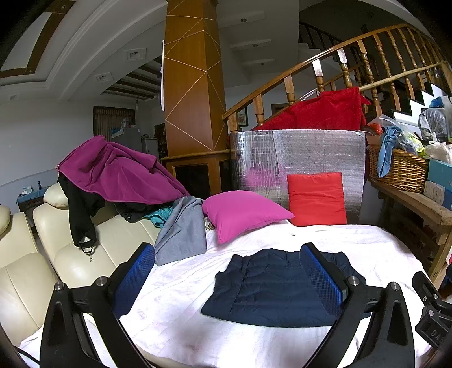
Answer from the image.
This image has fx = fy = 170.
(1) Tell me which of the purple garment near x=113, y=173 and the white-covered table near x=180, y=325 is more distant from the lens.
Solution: purple garment
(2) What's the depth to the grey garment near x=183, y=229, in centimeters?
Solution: 82.8
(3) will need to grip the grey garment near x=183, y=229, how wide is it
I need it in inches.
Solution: 9.0
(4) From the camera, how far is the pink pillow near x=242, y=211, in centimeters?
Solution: 79.8
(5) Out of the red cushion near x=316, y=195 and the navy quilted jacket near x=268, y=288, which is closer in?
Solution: navy quilted jacket
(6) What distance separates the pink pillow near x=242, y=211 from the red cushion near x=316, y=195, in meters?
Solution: 0.560
